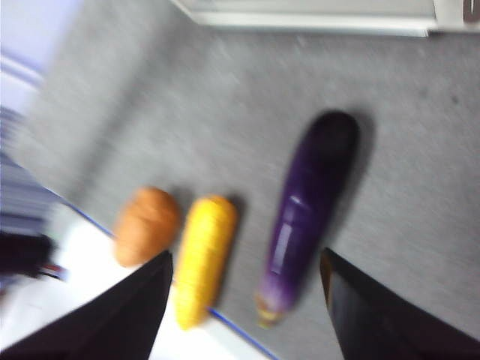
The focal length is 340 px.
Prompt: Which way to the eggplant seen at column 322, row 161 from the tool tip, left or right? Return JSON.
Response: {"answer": "right"}

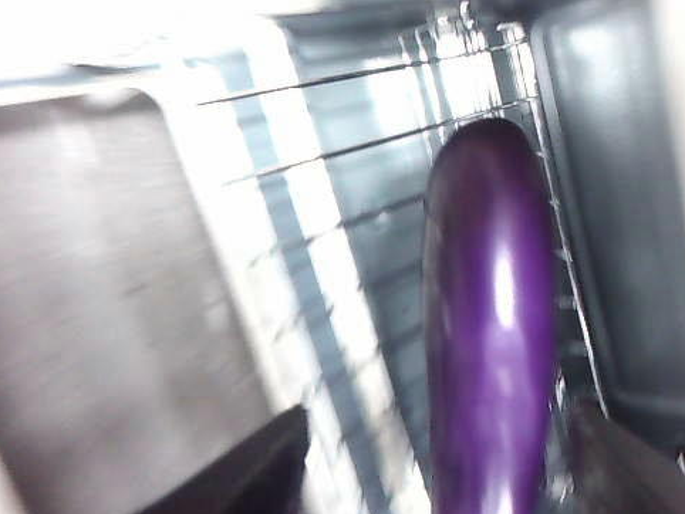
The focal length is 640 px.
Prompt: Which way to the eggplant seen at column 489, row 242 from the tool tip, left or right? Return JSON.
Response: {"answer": "right"}

